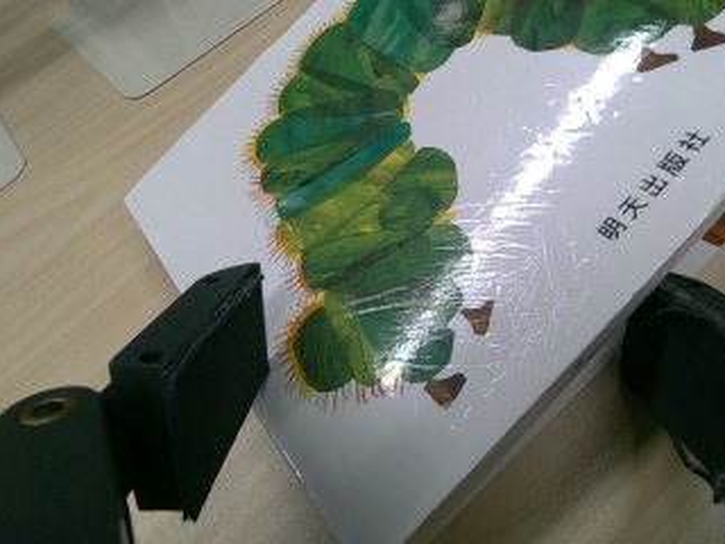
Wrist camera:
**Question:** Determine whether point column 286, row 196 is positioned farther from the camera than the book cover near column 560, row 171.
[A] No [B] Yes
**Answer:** B

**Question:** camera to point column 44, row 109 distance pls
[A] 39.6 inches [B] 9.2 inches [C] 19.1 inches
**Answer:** B

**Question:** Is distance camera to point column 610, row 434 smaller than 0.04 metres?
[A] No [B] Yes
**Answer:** A

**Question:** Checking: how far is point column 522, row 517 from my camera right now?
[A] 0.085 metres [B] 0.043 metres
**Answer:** A

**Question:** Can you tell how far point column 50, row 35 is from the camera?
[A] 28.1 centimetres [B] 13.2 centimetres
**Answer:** A

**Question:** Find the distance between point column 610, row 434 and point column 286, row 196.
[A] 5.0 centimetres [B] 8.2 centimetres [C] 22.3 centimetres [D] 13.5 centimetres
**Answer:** B

